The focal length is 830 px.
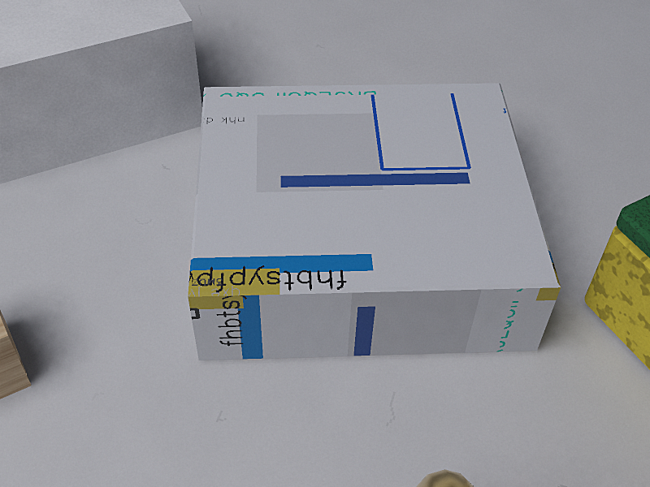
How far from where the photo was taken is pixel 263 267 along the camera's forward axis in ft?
0.670

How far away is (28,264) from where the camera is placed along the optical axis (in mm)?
241

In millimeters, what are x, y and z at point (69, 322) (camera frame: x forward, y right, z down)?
(228, -70, 22)

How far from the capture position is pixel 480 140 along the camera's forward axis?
236 millimetres

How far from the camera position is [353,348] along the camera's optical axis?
0.718ft

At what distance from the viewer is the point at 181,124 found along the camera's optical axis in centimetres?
27.8

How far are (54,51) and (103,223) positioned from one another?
2.05 inches

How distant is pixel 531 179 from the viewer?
26.8 centimetres

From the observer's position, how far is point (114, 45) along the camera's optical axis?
245 mm

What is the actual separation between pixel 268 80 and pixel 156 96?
49mm

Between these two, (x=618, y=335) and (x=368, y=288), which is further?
(x=618, y=335)

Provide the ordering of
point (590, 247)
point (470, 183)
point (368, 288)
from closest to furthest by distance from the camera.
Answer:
point (368, 288), point (470, 183), point (590, 247)

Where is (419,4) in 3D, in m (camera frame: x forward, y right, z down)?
(0.333, 0.038, -0.096)

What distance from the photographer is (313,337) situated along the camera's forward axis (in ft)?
0.702

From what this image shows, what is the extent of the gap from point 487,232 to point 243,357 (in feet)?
0.235

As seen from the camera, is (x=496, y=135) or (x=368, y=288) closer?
(x=368, y=288)

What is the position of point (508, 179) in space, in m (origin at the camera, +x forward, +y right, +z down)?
(0.226, 0.050, -0.017)

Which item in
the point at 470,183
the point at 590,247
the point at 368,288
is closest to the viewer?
the point at 368,288

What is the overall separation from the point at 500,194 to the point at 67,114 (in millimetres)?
133

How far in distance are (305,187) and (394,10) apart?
137 mm

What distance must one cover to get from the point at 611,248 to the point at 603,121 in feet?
0.291

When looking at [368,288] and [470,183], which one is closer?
[368,288]

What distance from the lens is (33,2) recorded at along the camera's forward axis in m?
0.256
